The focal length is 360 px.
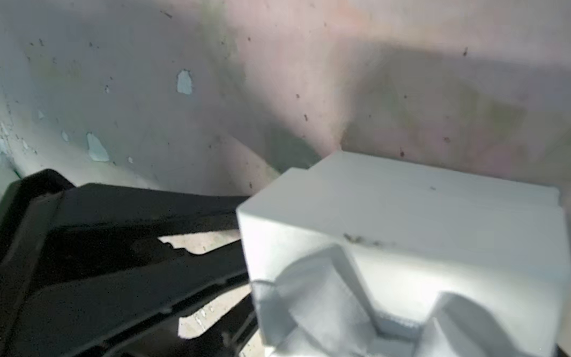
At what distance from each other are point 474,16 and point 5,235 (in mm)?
164

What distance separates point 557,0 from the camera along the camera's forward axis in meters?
0.069

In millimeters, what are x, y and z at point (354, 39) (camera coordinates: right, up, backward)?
(21, 40, -107)

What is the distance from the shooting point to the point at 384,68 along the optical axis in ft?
0.342

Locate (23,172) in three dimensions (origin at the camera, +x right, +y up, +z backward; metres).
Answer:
(-0.185, 0.007, -0.326)

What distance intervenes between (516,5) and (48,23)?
0.224 meters

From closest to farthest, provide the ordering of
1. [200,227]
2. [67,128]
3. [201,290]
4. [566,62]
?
[566,62] → [201,290] → [200,227] → [67,128]

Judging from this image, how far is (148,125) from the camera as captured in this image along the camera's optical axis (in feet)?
0.649

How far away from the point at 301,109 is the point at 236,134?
0.124ft

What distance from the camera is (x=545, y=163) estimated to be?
84 millimetres

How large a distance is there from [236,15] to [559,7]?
10.4cm

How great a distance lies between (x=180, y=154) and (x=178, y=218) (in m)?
0.057

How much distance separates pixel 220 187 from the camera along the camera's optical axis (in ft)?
0.597

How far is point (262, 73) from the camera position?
5.38 inches

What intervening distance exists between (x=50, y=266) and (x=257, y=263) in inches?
3.00

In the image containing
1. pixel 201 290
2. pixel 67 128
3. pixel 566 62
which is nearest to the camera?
pixel 566 62

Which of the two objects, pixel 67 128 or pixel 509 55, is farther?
pixel 67 128

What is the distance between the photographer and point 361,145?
0.121m

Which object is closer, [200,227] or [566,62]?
[566,62]

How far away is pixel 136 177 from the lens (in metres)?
0.226

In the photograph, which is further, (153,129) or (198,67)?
(153,129)

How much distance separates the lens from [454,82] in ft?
0.301

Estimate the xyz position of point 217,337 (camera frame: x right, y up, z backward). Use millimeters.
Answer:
(-22, -52, -142)
